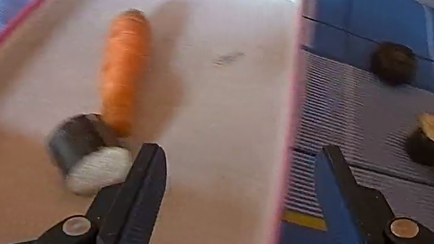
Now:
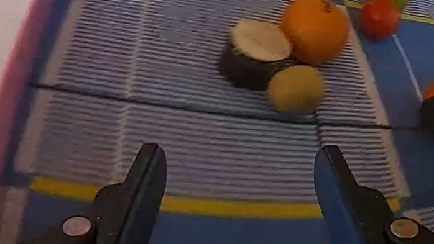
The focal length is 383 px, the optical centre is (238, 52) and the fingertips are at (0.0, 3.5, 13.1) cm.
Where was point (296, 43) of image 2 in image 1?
out of view
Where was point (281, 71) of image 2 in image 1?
out of view
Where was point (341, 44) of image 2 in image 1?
out of view
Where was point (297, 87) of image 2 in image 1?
out of view
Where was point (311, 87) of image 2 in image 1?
out of view
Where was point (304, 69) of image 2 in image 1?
out of view
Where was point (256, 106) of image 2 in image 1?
[429, 177]
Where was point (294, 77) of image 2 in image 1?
out of view
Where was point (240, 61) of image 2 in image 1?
[425, 144]
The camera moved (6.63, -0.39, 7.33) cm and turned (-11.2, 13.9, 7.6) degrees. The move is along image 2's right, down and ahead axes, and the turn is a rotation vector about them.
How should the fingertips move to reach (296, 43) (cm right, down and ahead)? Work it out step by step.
In image 1: out of view, so can't triangulate
Depth by eye ~ 20.3 cm
Right of the camera = (x - centre x) * depth / focal length = (296 - 238) * 20.3 / 383 = 3.1 cm
Down from the camera = (y - centre y) * depth / focal length = (43 - 52) * 20.3 / 383 = -0.5 cm
Offset = (right, down, depth) - fingertips = (3.1, -0.5, 20.3) - (0.0, 3.5, 13.1) = (3.1, -4.0, 7.2) cm
Between the fingers? no
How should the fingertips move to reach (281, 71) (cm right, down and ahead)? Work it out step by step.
In image 1: out of view, so can't triangulate
Depth by eye ~ 17.9 cm
Right of the camera = (x - centre x) * depth / focal length = (281 - 238) * 17.9 / 383 = 2.0 cm
Down from the camera = (y - centre y) * depth / focal length = (71 - 52) * 17.9 / 383 = 0.9 cm
Offset = (right, down, depth) - fingertips = (2.0, 0.9, 17.9) - (0.0, 3.5, 13.1) = (2.0, -2.6, 4.8) cm
Between the fingers? no
